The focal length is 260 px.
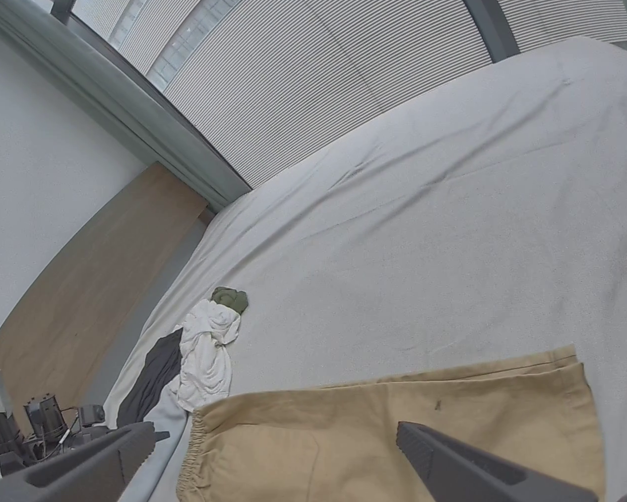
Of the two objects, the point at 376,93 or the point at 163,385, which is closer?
the point at 163,385

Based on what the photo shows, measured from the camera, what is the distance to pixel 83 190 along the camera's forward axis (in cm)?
92.2

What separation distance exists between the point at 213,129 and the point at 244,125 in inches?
7.15

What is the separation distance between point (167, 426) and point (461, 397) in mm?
510

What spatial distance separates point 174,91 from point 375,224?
51.18 inches

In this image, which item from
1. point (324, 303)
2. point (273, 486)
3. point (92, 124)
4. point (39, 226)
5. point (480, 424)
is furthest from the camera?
point (92, 124)

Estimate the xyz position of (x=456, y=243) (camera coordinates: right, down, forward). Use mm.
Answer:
(197, -16, 340)

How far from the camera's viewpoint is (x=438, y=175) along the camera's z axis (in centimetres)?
46.9

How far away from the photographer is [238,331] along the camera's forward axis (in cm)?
50.1

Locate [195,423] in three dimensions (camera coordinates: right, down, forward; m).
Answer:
(-0.172, 0.253, 0.300)

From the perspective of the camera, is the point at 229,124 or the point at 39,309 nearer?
the point at 39,309

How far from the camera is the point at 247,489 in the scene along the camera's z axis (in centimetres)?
20.0

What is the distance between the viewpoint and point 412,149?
602 millimetres

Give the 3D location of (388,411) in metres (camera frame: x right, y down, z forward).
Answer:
(0.077, 0.150, 0.216)

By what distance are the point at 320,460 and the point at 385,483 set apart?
2.69 inches

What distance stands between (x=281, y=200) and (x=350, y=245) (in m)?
0.49

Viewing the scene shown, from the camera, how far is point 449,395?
0.20 meters

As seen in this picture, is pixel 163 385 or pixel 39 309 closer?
pixel 163 385

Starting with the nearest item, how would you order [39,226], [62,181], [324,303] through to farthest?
[324,303] < [39,226] < [62,181]

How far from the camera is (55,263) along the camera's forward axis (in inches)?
27.36

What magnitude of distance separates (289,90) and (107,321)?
4.052 feet

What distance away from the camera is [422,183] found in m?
0.48

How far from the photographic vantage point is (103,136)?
1099 mm
